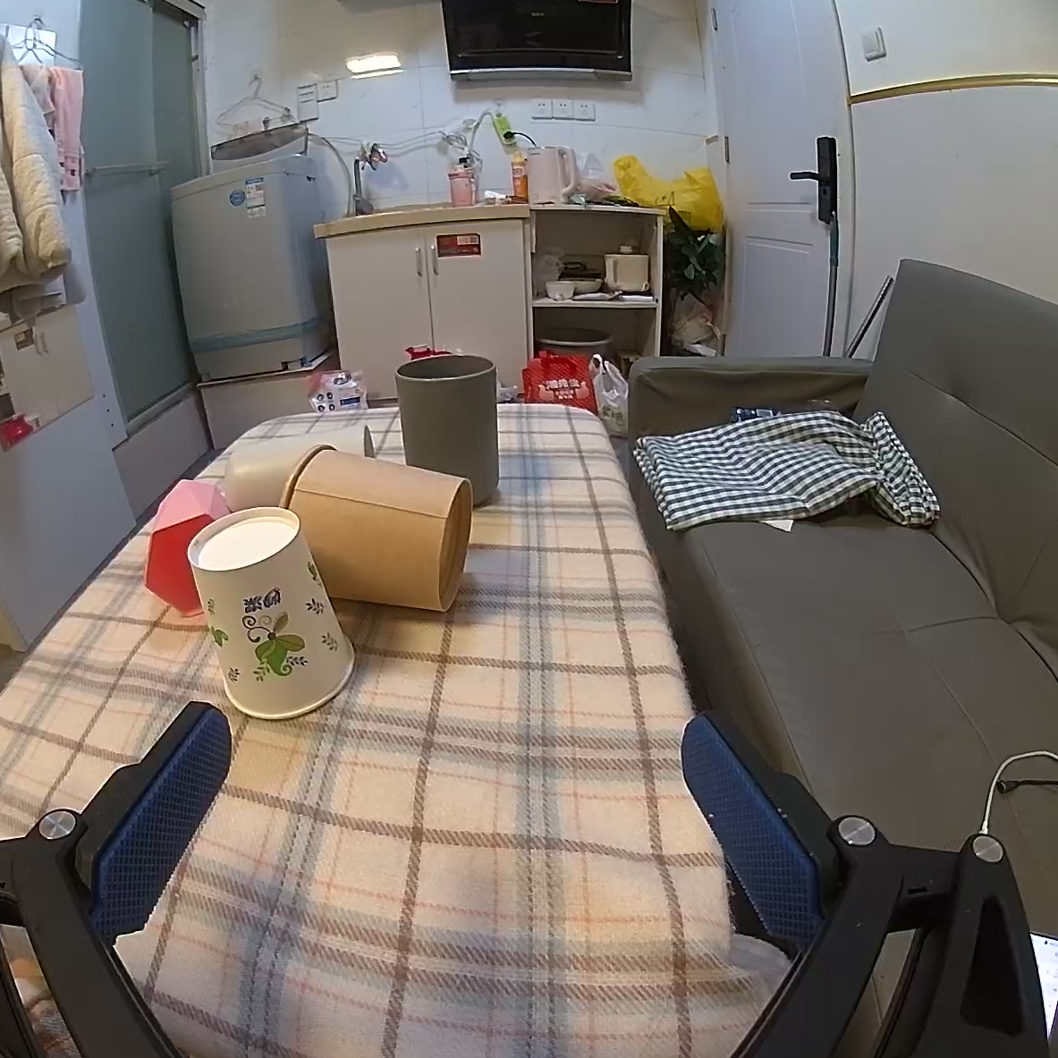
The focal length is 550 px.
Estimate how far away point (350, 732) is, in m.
0.240
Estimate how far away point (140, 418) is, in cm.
161.8
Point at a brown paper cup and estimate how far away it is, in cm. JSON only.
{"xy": [386, 529], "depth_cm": 27.2}
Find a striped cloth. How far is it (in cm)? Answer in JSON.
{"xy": [456, 884], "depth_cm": 17.5}
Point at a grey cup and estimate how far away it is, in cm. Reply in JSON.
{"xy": [446, 393], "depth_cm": 35.6}
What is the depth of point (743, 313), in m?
1.726
